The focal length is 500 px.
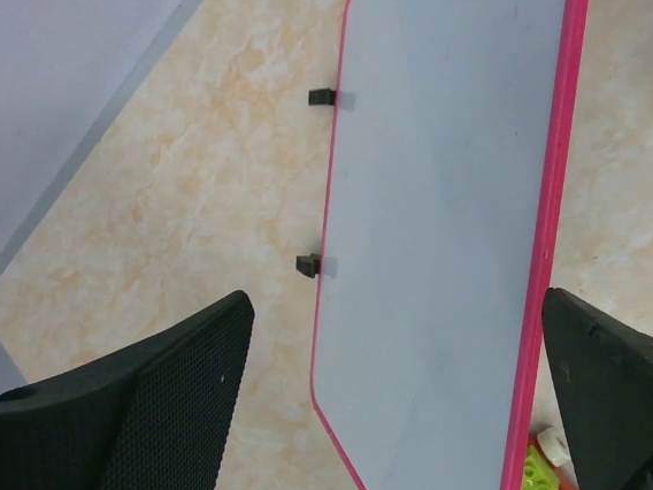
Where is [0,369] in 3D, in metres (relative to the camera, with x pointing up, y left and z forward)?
(-0.155, 0.401, 0.679)

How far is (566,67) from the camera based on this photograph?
15.2 centimetres

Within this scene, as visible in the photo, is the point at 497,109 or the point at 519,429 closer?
the point at 519,429

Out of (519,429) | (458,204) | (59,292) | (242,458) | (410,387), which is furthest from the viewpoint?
(59,292)

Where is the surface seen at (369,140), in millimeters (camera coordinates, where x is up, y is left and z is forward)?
(72, -31, 343)

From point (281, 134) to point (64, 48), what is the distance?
0.702 ft

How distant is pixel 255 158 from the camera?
484mm

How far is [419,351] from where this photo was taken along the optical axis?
251 mm

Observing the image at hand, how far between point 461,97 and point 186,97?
1.191 ft

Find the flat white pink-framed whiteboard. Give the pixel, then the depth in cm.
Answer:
(440,191), 23.6 cm

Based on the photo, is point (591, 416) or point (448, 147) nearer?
point (591, 416)

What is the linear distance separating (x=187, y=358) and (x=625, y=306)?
0.355 metres

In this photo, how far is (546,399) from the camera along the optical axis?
15.05 inches

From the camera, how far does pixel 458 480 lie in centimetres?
20.6

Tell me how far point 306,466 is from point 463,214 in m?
0.358

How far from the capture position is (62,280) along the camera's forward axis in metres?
0.603

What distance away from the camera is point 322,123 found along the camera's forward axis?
45.2 cm

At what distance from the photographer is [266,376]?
49.5cm
